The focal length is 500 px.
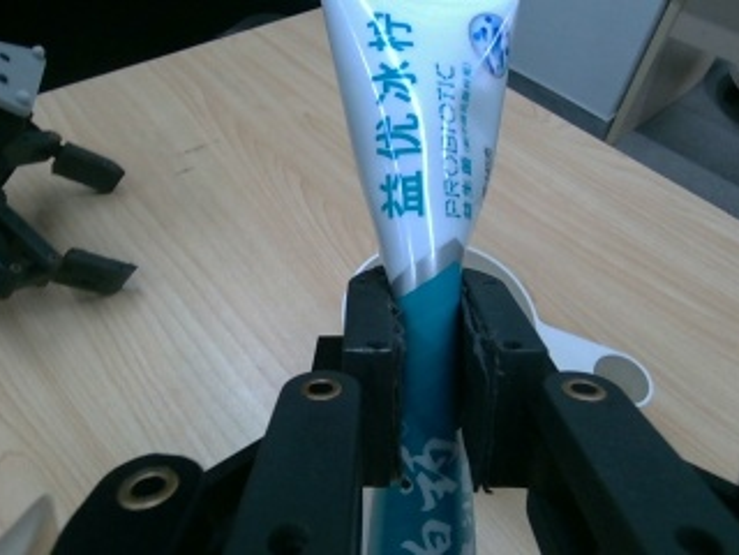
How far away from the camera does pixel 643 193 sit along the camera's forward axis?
0.394m

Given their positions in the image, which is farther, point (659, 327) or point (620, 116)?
point (620, 116)

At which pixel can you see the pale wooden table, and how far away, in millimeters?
(236,174), 387 millimeters

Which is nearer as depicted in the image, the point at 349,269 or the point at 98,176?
the point at 349,269

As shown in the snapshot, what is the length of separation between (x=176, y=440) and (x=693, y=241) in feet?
1.212

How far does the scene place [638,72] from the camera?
50.47 inches

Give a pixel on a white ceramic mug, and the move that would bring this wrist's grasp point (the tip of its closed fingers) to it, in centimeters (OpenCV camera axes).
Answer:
[571,348], offset (6.3, 1.9, 6.9)

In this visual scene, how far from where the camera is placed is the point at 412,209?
0.090 m

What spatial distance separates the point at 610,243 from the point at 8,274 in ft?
1.206

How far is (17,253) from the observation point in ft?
0.853

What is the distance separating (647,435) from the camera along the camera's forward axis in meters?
0.060

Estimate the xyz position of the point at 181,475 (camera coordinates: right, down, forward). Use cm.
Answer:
(-2.2, 2.3, 5.9)

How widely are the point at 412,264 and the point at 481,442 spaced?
1.27 inches

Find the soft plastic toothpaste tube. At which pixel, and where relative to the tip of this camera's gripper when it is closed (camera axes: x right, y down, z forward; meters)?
(433, 151), offset (0.001, -0.029, -0.023)

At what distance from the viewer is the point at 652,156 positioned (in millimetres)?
1433

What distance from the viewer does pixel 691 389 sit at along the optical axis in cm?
28.5

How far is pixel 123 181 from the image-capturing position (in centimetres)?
37.7

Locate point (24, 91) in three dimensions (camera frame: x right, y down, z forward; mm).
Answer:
(-164, -88, 239)

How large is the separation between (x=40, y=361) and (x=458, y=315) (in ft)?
0.902

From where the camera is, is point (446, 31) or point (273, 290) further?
point (273, 290)
